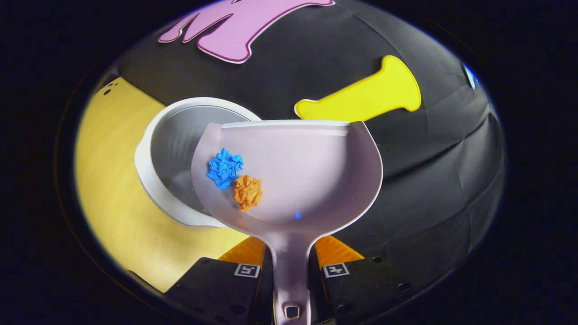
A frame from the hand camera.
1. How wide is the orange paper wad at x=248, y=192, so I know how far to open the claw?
32 millimetres
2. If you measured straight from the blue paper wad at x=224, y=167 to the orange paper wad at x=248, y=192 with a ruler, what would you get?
44 millimetres
